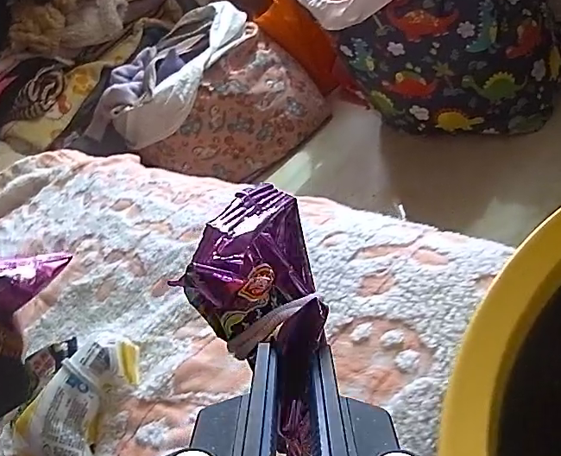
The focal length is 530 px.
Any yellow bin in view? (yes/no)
Yes.
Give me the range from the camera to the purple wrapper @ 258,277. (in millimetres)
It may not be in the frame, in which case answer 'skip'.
Around 134 mm.
